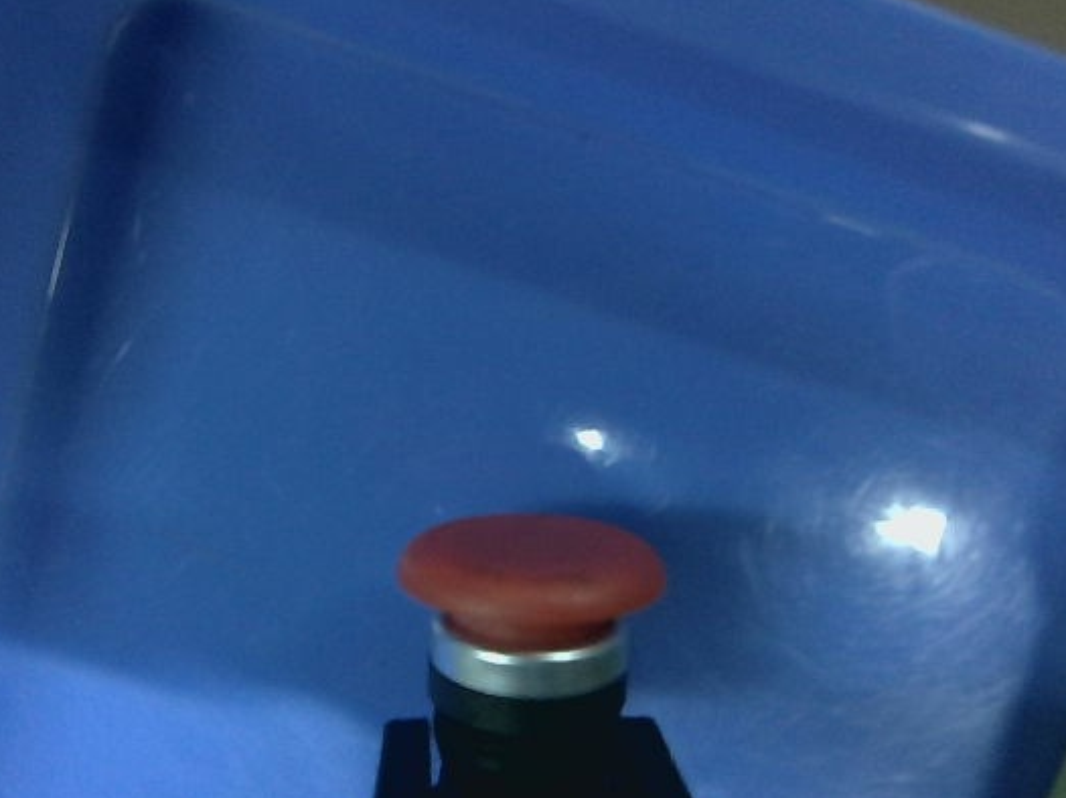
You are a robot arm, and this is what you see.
Prompt: I'd like the real length of the red cap at [523, 582], please. Round it. Tell me briefly.
Response: Roughly 4 cm at its longest.

Prompt: So how far away from us is the red cap at [523, 582] in this picture? Round it. Answer in a sentence.
Response: The camera is 13 cm from the red cap at [523, 582].

